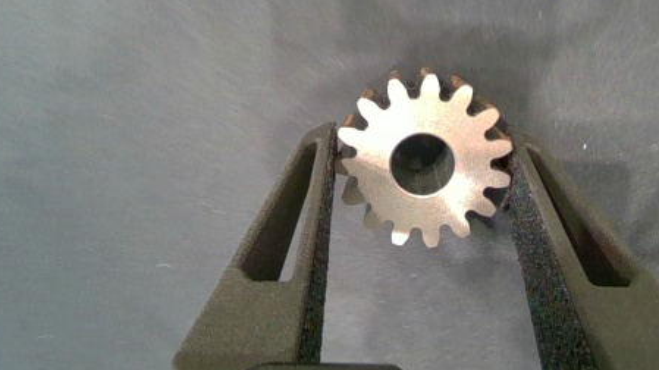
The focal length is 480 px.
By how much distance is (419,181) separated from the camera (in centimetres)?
12.8

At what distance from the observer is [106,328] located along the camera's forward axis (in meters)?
0.20

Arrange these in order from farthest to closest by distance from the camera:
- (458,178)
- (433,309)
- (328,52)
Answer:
(433,309)
(328,52)
(458,178)

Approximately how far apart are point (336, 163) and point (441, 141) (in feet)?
0.10

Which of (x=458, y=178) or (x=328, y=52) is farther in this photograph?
(x=328, y=52)

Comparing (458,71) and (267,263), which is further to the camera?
(458,71)

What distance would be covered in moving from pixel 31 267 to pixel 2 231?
0.02m

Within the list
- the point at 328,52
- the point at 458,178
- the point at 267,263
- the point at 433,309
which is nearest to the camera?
the point at 267,263

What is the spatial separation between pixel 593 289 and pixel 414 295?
98 mm

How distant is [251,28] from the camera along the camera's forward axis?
14.1cm

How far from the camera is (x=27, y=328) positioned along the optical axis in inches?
7.94

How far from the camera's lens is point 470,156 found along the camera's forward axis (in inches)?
4.48

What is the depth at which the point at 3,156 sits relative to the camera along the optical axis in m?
0.17

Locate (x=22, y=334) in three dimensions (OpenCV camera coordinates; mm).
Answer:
(-120, 58, 203)

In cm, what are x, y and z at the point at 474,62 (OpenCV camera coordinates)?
(4.2, -3.6, 13.3)

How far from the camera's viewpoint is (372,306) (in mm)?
172

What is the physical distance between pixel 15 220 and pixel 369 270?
12.8 centimetres

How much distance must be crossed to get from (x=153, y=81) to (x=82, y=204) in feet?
0.18

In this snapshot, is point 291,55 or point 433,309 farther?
point 433,309

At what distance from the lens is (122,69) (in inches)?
6.03

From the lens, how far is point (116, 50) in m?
0.15

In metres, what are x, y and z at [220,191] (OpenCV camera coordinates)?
(-0.036, 0.002, 0.164)

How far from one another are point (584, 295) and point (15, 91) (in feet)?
0.57
